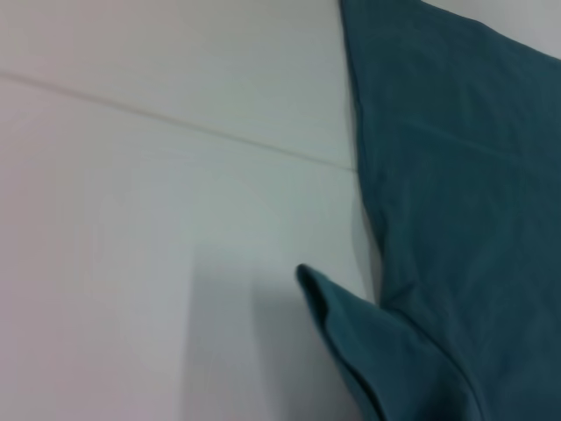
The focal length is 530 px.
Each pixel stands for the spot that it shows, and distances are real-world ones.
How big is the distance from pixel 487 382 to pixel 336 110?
0.21 meters

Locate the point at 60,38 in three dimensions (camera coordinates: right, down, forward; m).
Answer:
(-0.128, -0.105, 0.324)

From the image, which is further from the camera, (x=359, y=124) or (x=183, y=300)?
(x=359, y=124)

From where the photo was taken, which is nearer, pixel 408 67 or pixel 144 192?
pixel 144 192

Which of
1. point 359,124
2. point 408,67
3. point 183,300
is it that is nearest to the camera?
point 183,300

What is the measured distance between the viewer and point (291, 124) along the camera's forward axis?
357 mm

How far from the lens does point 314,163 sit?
34.1 centimetres

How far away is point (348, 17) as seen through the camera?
484mm

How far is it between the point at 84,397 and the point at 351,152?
232 millimetres

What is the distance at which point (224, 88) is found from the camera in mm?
355

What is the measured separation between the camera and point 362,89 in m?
0.42

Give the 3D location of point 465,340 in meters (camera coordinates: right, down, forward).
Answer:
(0.101, 0.068, 0.287)

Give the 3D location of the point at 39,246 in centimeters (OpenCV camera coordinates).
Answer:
(-10.2, 1.4, 23.4)

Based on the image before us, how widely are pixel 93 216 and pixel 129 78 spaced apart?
4.30 inches

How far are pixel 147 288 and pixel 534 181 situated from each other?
0.33 meters

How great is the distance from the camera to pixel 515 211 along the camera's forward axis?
0.39m

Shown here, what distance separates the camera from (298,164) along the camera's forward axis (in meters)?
0.33

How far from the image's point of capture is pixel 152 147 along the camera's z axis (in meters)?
0.30

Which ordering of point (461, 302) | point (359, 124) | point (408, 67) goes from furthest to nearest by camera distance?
point (408, 67) → point (359, 124) → point (461, 302)

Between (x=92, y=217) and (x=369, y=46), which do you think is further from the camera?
(x=369, y=46)

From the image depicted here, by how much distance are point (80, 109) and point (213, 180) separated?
0.267 ft

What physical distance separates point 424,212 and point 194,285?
0.558 ft

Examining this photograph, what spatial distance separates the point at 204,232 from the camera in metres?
0.27
